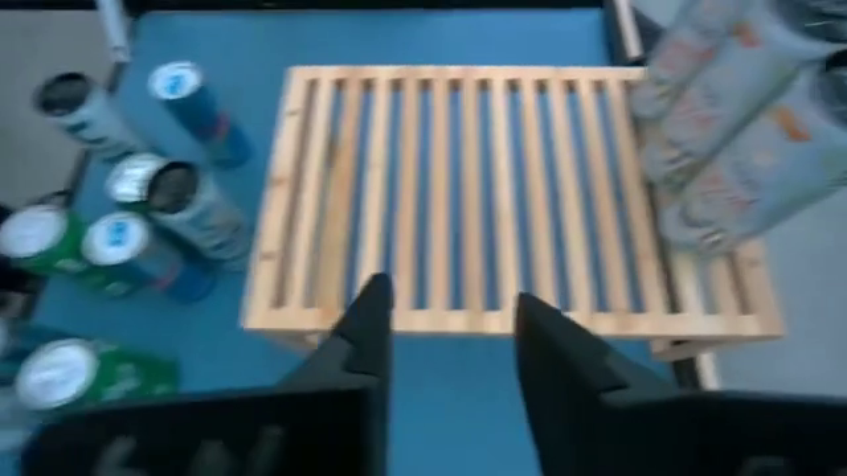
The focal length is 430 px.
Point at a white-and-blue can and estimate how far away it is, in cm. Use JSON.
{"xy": [125, 249], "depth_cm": 36.2}
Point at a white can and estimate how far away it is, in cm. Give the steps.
Location: (781, 167)
Endpoints: (743, 132), (812, 202)
Size in the image = sqrt((812 - 743)^2 + (202 - 132)^2) = 98 px
True size ≈ 5.4 cm
Depth = focal length * true size / size in the image = 430 * 5.4 / 98 = 23.7 cm
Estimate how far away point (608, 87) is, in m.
0.394
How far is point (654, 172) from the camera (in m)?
0.339
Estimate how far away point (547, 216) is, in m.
0.339
